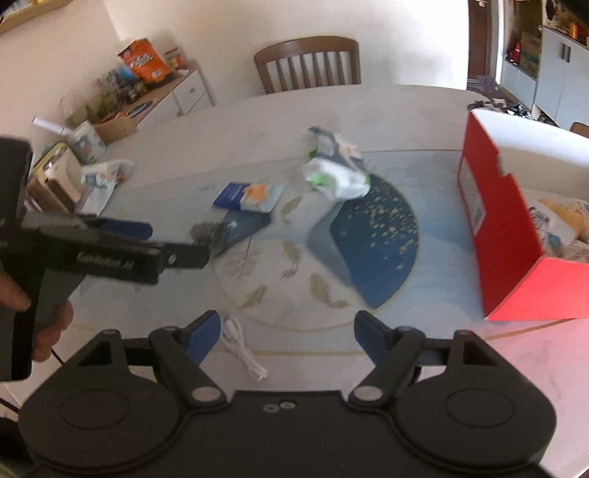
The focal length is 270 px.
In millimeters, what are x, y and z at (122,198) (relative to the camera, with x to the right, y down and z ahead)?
(-335, -109, 475)

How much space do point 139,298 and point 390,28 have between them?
1313 mm

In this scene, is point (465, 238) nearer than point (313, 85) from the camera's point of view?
Yes

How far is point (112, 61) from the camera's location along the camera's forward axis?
2.753 feet

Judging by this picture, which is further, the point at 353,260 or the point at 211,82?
the point at 211,82

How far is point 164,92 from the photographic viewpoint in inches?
33.75

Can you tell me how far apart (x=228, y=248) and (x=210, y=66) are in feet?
3.880

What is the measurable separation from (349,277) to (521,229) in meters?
0.172

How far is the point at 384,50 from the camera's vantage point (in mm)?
927

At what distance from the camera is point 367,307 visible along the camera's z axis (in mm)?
249

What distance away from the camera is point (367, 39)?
89.7 centimetres

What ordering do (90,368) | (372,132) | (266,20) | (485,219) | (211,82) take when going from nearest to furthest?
(90,368), (485,219), (372,132), (266,20), (211,82)

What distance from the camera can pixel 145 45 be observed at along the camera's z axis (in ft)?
2.444

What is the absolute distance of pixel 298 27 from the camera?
0.886m

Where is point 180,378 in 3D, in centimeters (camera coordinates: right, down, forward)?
(-2.8, 3.2, 6.1)

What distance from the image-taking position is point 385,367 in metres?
0.067

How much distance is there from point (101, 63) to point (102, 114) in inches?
12.43
